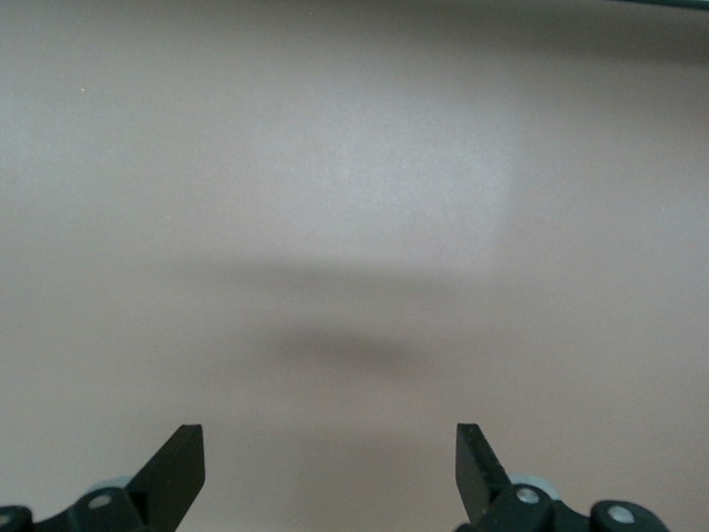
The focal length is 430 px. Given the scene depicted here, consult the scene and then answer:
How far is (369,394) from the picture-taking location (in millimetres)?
520

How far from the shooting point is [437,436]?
20.63 inches

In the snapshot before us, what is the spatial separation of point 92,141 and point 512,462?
0.631 m

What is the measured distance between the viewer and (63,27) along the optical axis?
47.8 cm

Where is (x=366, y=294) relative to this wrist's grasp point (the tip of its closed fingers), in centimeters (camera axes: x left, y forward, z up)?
(-2.0, 34.2, 3.5)

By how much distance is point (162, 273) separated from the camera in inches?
20.07

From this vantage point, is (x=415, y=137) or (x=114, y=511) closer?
(x=114, y=511)

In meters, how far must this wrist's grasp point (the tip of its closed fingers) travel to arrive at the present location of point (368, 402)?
0.371

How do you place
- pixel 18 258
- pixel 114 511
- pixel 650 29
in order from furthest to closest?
1. pixel 18 258
2. pixel 650 29
3. pixel 114 511

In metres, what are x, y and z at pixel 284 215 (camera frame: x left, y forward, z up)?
(0.085, 0.498, 0.064)

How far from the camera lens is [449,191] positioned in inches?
19.28

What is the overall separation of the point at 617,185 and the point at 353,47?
0.336m

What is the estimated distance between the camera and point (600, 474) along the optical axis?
0.526m

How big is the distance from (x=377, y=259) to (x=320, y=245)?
0.223 ft

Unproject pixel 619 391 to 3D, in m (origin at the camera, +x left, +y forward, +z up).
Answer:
(-0.315, 0.513, -0.146)

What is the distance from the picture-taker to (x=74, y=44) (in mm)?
480

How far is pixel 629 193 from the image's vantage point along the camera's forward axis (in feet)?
1.591

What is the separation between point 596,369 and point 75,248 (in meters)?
0.639

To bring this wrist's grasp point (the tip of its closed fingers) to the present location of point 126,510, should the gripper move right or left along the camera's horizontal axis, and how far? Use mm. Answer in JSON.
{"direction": "left", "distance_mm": 44}

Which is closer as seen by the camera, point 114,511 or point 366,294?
point 114,511

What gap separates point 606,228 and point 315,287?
34.3 centimetres

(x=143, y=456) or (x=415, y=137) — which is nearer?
(x=415, y=137)

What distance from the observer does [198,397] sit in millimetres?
526

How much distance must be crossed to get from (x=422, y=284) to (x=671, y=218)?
29.4 centimetres

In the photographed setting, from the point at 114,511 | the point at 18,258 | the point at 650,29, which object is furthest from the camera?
the point at 18,258

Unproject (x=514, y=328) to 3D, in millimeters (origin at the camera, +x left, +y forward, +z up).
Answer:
(-185, 507, -68)

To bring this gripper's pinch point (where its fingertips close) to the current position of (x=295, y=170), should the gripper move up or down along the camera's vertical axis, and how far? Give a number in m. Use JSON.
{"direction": "up", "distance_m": 0.177}
